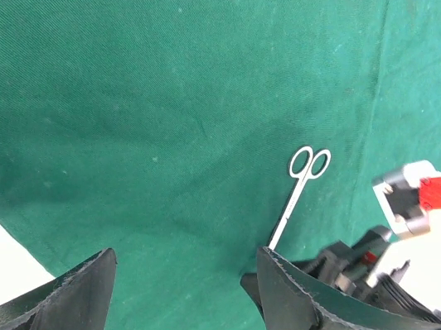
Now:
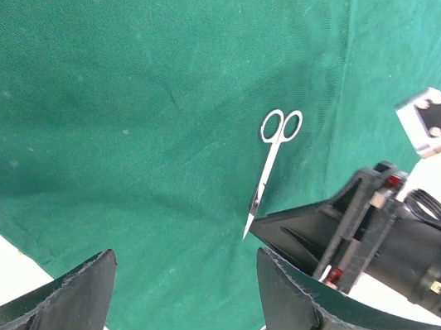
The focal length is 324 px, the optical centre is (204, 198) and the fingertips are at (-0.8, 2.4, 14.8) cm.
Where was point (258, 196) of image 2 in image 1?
[279, 230]
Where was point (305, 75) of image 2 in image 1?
[334, 110]
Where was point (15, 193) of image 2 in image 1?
[47, 214]
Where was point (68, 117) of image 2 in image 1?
[101, 142]
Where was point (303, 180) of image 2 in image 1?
[328, 212]
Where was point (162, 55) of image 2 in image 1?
[194, 88]
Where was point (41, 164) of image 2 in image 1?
[72, 186]
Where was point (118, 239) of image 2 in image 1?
[138, 262]
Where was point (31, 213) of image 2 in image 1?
[59, 233]
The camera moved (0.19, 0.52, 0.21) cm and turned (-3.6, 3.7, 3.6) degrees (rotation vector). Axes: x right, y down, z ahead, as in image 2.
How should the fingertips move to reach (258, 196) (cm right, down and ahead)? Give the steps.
Match in image 1: (279, 230)
Lens distortion: small
Corrected for the turn = (279, 230) rotated by (3.6, -3.7, -3.6) degrees = (258, 205)
Disparity in y = 205 - 196 = 9 px, too small to triangulate
Depth by eye: about 30.8 cm
Right of the camera = (x - centre x) * depth / focal length = (258 - 204) * 30.8 / 324 = 5.1 cm
Down from the camera = (y - centre y) * depth / focal length = (196 - 198) * 30.8 / 324 = -0.2 cm
From the fingertips = (right, down, depth) - fingertips = (5.1, -0.2, 30.8) - (-0.8, 2.4, 14.8) = (5.9, -2.6, 16.0) cm
Would closing now pinch that exact spot? no
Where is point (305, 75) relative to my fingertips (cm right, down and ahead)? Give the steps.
Match in image 1: (334, 110)
Lens distortion: small
Corrected for the turn = (334, 110) rotated by (3.6, -3.7, -3.6) degrees = (306, 83)
Disparity in y = 83 - 75 = 8 px, too small to triangulate
Depth by eye: about 26.0 cm
Right of the camera: about 8.2 cm
Down from the camera: about -10.0 cm
From the fingertips = (right, down, depth) - fingertips = (8.2, -10.0, 26.0) - (-0.8, 2.4, 14.8) = (9.0, -12.4, 11.2) cm
Would closing now pinch that exact spot? no
